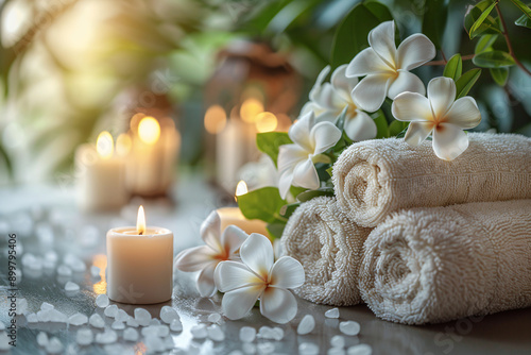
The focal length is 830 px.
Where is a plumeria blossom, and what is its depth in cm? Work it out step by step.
Location: (259, 282)
Opposite edges: (216, 269), (294, 297)
Apparent size = √((294 - 216)² + (297 - 269)²) = 83 px
True size ≈ 6.5 cm
Depth = focal length × true size / apparent size = 830 × 6.5 / 83 = 65.0 cm
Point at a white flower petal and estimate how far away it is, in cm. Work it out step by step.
Location: (234, 276)
Opposite edges: (213, 275), (262, 280)
Apparent size = √((262 - 213)² + (280 - 275)²) = 49 px
True size ≈ 3.9 cm
Depth = focal length × true size / apparent size = 830 × 3.9 / 49 = 66.1 cm
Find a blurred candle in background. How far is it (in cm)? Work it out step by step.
Location: (100, 175)
Opposite edges: (100, 133), (102, 209)
Apparent size = √((102 - 100)² + (209 - 133)²) = 76 px
True size ≈ 11.1 cm
Depth = focal length × true size / apparent size = 830 × 11.1 / 76 = 121.2 cm
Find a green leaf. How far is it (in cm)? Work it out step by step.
Location: (262, 205)
Opposite edges: (238, 201), (280, 207)
Apparent size = √((280 - 238)² + (207 - 201)²) = 42 px
True size ≈ 4.0 cm
Depth = focal length × true size / apparent size = 830 × 4.0 / 42 = 79.0 cm
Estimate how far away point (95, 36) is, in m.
1.550
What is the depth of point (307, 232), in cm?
70.6
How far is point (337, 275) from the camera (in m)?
0.676
